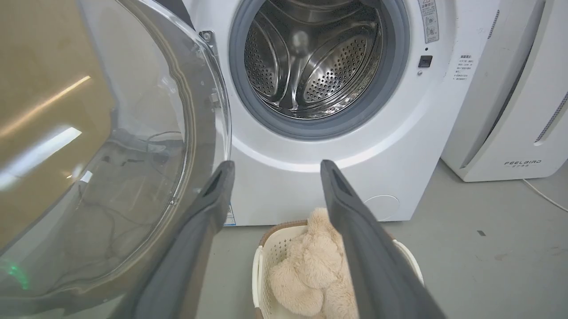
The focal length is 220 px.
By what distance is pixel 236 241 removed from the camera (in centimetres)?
64.4

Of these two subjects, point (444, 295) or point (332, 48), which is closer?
point (444, 295)

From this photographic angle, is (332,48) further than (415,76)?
Yes

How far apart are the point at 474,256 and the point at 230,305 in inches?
25.84

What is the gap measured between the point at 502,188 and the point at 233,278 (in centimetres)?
98.8

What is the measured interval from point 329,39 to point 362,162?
0.41 m

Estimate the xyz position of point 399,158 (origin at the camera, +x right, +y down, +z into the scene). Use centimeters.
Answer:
(28.0, 1.0, 50.9)

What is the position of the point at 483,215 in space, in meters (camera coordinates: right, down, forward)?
(0.660, 0.198, 0.673)

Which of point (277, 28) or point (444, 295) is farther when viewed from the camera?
point (277, 28)

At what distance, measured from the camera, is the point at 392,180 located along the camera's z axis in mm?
548

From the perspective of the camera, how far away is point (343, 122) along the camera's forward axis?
481mm

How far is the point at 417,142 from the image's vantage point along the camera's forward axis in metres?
0.48

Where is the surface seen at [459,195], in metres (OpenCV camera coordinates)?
(0.640, 0.147, 0.754)

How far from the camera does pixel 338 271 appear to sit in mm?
431

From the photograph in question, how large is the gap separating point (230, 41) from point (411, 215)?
0.66 metres

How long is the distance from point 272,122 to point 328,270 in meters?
0.33

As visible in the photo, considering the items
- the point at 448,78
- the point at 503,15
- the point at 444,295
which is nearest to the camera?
the point at 448,78

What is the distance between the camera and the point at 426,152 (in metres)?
0.50

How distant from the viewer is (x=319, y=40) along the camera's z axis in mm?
681

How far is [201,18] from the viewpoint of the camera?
370 millimetres

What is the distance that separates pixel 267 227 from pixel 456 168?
0.77 m

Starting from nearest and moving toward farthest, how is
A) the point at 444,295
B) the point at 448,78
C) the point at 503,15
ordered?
the point at 448,78
the point at 444,295
the point at 503,15

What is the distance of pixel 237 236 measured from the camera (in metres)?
0.66
